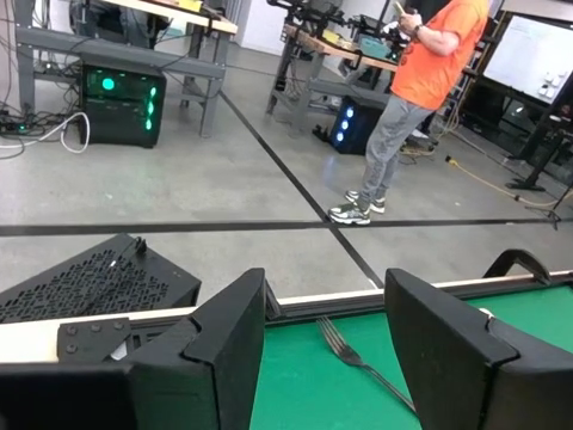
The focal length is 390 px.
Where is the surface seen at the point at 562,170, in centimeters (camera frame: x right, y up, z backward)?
(329.8, 53.5, -454.7)

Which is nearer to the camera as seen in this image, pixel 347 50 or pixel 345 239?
pixel 345 239

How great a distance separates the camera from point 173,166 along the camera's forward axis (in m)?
2.46

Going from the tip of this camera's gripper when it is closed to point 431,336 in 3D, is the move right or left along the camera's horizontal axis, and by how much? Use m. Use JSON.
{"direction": "right", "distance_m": 0.018}

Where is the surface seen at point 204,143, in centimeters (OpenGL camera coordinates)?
(-60.7, 52.6, -288.1)

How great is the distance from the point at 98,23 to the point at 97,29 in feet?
0.14

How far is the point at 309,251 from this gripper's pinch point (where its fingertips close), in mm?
1996

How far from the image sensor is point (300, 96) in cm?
334.1

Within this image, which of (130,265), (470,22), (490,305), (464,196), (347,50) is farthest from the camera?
(464,196)

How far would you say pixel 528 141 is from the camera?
15.698 ft

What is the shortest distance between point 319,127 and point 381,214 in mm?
1265

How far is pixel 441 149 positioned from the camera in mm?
4524

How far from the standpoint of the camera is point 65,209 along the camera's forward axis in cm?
183.9

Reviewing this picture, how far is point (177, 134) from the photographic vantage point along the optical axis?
9.472ft

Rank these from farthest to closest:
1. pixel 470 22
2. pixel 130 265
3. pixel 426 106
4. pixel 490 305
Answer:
pixel 426 106 > pixel 470 22 > pixel 130 265 > pixel 490 305

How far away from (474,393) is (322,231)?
2258 millimetres

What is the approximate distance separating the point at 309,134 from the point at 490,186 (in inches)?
76.20

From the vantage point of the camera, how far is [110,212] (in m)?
1.92

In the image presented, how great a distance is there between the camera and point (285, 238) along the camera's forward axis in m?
2.14

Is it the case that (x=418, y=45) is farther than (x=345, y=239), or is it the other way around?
(x=345, y=239)

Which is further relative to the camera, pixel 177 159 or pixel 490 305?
pixel 177 159

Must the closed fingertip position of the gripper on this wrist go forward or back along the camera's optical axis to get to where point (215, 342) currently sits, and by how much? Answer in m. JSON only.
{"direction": "back", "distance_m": 0.044}

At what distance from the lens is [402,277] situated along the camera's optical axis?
9.8cm

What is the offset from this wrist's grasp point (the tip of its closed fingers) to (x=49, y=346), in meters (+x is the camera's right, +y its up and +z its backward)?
(-0.224, -0.098, -0.235)

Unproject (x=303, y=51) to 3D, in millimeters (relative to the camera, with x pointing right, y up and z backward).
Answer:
(155, 1473, -3501)

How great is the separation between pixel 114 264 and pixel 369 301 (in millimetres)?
571

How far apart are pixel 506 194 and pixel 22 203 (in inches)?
159.43
